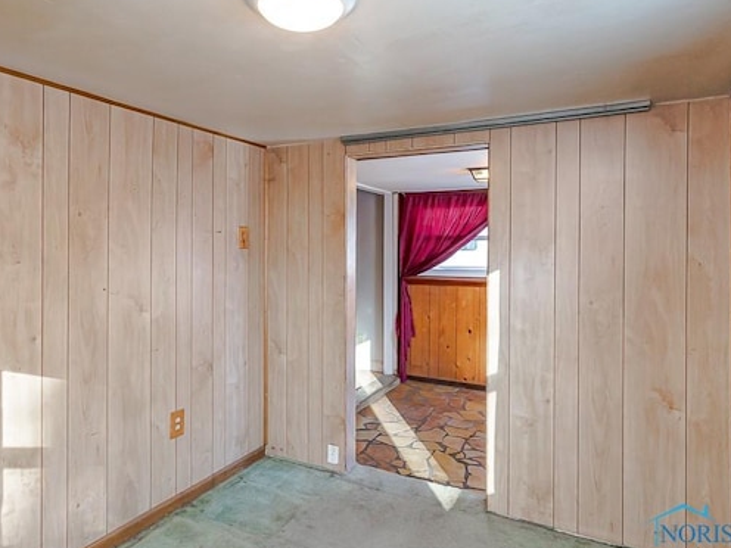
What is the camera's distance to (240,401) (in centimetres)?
316

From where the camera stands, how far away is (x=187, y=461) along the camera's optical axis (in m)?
2.76

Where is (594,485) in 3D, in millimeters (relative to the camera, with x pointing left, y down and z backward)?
(-1148, 1065, -2535)

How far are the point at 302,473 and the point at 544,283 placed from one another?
191cm

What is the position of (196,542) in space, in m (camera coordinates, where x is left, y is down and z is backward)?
(0.84, 1.33, -2.38)

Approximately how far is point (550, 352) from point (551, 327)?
13cm

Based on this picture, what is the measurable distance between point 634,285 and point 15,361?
2805mm

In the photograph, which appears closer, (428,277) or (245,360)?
(245,360)

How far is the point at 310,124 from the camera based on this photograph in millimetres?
2732

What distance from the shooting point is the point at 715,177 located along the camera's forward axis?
2.30m

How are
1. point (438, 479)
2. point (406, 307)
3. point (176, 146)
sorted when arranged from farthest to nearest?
point (406, 307), point (438, 479), point (176, 146)

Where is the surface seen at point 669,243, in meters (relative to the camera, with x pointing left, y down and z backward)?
(-1.44, -0.15, -2.39)

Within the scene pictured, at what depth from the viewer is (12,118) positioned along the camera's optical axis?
187 cm

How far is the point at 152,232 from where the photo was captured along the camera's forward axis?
8.17 ft

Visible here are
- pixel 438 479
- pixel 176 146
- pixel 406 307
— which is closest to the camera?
pixel 176 146

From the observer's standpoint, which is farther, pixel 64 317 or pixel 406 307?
pixel 406 307

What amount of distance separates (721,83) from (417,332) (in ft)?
12.5

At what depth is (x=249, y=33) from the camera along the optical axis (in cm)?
152

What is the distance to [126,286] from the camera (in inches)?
93.2

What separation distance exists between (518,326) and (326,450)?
1.49m

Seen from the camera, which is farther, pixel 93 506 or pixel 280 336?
pixel 280 336

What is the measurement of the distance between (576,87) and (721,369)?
1441mm

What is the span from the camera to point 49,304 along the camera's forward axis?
80.1 inches
